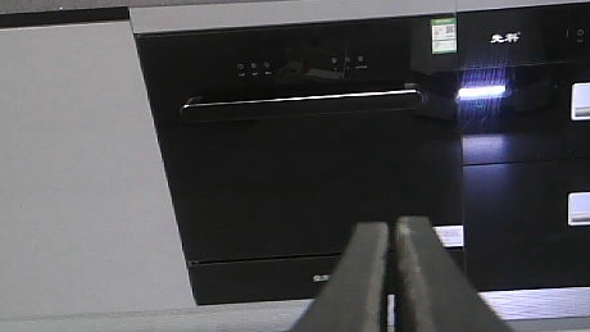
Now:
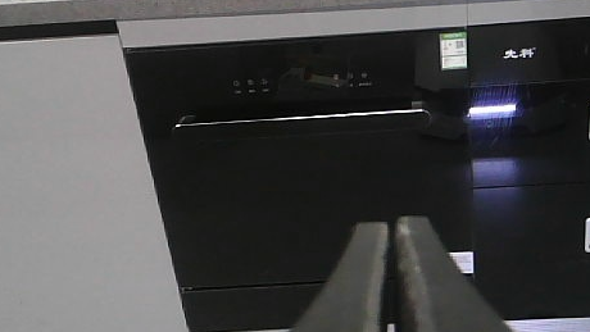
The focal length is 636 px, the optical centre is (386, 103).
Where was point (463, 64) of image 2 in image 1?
[453, 48]
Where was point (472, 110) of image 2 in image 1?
[462, 92]
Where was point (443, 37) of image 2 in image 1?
[433, 23]
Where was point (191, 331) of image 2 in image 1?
[199, 303]
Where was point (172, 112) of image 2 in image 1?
[181, 93]
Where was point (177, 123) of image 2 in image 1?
[185, 104]
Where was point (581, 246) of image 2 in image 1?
[565, 220]
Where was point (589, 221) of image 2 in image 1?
[572, 196]
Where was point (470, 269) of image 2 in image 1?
[460, 242]
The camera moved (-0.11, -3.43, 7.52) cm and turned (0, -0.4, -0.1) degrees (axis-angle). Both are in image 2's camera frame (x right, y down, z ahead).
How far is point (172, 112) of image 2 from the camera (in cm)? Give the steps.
Same point in image 1: (181, 93)
Lens distortion: small
With the camera's turn undone = (181, 93) rotated by (0, 0.4, 0.1) degrees = (186, 93)
Parallax in y = 93 - 112 = -19 px
Pixels from centre = 93 - 103 = -10 px
Depth = (focal length × move down - pixels from centre × move ahead) / parallax = (636 × (-3.43) - (-10) × 7.52) / (-19) = (-2181.48 - (-75.2)) / (-19) = -2106.28 / (-19) = 110.9 cm
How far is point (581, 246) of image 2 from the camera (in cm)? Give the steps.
Same point in image 1: (565, 220)
Lens distortion: small
With the camera's turn undone = (565, 220) rotated by (0, 0.4, 0.1) degrees = (570, 221)
Parallax in y = 221 - 246 = -25 px
Pixels from centre = 221 - 103 = 118 px
Depth = (focal length × move down - pixels from centre × move ahead) / parallax = (636 × (-3.43) - 118 × 7.52) / (-25) = (-2181.48 - 887.36) / (-25) = -3068.84 / (-25) = 122.8 cm
